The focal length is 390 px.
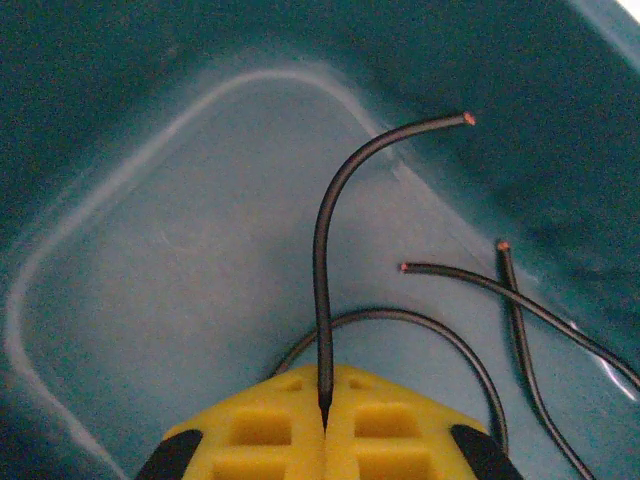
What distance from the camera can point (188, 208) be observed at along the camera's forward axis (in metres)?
0.118

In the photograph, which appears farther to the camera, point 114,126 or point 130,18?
point 114,126

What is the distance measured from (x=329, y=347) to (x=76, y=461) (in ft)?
0.301

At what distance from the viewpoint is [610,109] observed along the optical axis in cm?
6.7

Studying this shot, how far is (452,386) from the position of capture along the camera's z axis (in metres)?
0.120

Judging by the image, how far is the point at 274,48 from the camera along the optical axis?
11.2 cm

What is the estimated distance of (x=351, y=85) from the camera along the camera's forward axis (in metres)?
0.116

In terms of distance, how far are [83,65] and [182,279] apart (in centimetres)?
6.1

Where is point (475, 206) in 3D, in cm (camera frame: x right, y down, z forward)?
(4.6, -1.0, 11.7)

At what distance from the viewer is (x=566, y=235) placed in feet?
0.330

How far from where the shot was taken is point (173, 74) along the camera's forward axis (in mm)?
108

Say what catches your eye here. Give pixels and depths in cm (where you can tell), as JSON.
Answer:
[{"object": "black cable", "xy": [320, 251]}, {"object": "teal tray", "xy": [150, 251], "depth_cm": 11.8}]

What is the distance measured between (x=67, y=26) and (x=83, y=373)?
93 millimetres

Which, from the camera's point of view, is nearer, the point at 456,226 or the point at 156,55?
the point at 156,55

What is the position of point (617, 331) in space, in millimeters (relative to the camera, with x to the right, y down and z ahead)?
(84, 26, 111)

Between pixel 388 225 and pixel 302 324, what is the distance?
40mm

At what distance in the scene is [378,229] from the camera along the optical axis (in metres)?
0.120
